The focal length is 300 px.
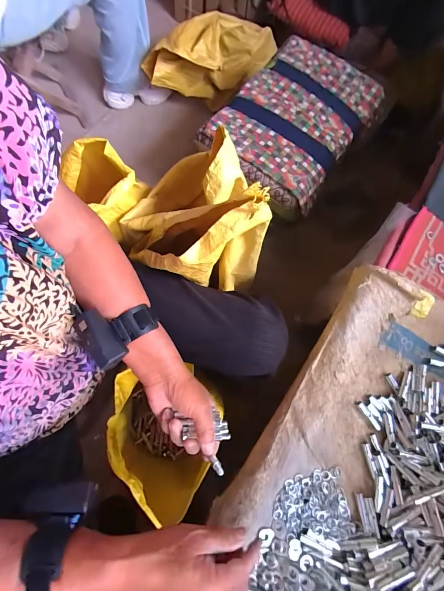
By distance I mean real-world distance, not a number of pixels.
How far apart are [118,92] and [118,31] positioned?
0.191 meters

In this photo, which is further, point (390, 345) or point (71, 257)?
point (390, 345)

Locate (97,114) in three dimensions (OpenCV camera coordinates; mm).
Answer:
(-455, -661, 1119)

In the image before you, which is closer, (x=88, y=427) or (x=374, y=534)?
(x=374, y=534)

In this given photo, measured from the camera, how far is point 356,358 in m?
0.433

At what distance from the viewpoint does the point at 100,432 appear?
81.6 centimetres

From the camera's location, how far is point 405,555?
348 millimetres

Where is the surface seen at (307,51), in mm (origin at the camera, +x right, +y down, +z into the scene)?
(222, -634, 807)

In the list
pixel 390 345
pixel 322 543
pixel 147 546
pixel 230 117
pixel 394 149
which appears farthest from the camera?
pixel 394 149

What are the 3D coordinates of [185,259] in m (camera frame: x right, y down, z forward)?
(-0.049, -0.048, 0.407)

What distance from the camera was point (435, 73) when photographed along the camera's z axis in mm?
936

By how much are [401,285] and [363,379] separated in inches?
5.82

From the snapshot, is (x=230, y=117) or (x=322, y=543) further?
(x=230, y=117)

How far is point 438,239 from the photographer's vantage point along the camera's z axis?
48.9 centimetres

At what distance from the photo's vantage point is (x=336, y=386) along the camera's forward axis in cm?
41.5

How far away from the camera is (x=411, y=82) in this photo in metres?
0.982

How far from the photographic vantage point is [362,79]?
0.801m

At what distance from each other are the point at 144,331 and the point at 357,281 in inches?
12.73

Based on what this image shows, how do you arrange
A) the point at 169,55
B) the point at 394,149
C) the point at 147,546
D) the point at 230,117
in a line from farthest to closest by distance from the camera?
the point at 394,149, the point at 169,55, the point at 230,117, the point at 147,546

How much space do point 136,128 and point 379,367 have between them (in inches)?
46.12

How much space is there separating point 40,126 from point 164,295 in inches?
9.73

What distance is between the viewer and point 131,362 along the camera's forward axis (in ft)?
1.246

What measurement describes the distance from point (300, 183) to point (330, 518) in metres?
0.627
